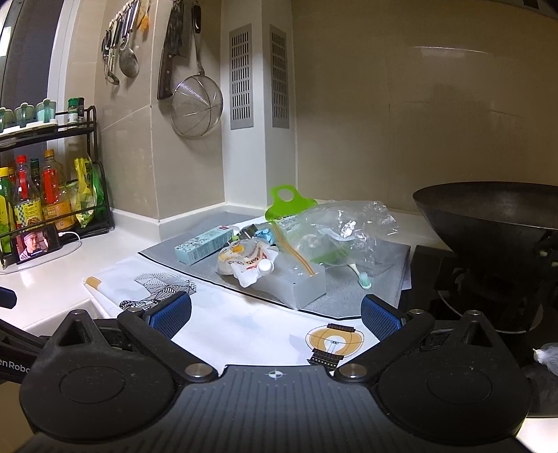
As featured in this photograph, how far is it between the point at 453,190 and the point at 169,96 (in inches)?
24.18

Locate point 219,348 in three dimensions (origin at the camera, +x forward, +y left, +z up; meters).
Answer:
(0.239, 0.062, -0.112)

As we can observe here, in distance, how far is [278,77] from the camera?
591mm

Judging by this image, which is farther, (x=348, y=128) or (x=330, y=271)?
(x=348, y=128)

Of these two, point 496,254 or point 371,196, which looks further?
point 371,196

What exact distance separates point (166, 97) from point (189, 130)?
10.3 cm

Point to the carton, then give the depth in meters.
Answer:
(202,246), 0.467 meters

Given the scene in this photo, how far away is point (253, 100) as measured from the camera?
1.900ft

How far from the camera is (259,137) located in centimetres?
60.5

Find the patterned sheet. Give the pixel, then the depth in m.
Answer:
(223, 321), 0.285 m

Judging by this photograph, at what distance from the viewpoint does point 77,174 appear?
564 millimetres

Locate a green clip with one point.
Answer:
(288,202)

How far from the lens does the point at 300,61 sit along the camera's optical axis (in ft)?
2.01

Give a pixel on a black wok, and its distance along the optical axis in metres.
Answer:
(495, 213), 0.371 metres

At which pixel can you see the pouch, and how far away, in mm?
[244, 261], 334 mm

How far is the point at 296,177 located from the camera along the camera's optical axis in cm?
72.9

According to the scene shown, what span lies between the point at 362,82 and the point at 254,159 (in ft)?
1.12

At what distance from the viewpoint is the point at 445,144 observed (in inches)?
19.37

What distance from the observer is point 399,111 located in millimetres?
527

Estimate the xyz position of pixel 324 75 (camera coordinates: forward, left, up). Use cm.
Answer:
(59.2, -11.3, 42.7)

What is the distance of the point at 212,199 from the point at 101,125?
47.2cm

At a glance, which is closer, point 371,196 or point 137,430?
point 137,430

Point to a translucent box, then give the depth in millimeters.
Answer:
[307,286], 323 millimeters
